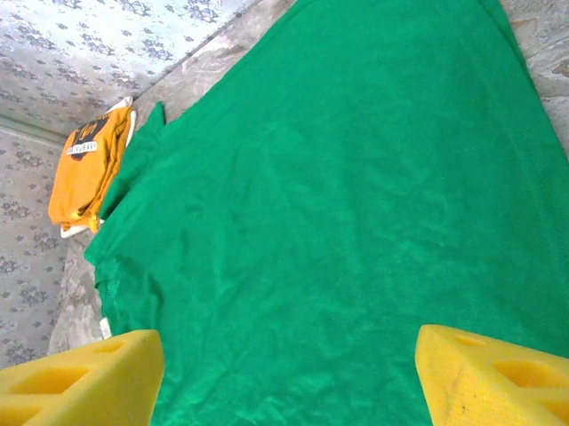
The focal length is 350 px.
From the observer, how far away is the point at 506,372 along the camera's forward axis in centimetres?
7.1

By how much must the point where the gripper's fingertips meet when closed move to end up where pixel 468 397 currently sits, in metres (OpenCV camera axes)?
(0.036, 0.002, -0.024)

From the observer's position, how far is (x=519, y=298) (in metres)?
0.174

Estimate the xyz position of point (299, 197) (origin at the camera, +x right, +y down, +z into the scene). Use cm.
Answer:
(1.1, -1.4, 29.4)

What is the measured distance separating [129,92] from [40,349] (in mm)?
563

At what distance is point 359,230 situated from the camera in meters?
0.248

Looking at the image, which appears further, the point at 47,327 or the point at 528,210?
the point at 47,327

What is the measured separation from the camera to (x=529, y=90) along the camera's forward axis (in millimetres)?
192

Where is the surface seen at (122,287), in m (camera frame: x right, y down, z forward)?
(-0.225, 0.102, 0.475)

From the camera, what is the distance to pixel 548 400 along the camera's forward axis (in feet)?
0.190

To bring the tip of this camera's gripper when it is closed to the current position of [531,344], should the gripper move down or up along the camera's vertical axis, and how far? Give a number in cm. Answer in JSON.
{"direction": "down", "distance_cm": 2.9}

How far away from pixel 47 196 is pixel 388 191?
805 millimetres

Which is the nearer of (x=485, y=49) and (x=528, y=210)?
(x=528, y=210)

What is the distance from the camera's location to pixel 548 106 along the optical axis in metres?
0.185

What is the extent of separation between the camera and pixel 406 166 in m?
0.234

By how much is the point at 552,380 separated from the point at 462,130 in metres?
0.179

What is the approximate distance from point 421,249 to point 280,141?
170 mm

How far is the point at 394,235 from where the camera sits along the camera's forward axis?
22.9cm

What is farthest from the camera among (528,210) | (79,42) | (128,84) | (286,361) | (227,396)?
(128,84)

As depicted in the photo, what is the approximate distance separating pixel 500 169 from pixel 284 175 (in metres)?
0.170

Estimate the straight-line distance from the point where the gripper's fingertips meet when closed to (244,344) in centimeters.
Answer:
22.2

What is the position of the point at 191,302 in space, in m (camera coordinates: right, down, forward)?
(-0.099, 0.094, 0.365)

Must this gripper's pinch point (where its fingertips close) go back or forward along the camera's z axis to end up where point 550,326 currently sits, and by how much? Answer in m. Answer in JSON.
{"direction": "forward", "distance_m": 0.070}

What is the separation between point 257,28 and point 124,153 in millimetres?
308

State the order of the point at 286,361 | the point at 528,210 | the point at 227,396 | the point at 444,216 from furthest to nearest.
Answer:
the point at 227,396, the point at 286,361, the point at 444,216, the point at 528,210

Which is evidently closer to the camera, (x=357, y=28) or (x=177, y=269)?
(x=357, y=28)

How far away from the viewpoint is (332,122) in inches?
11.33
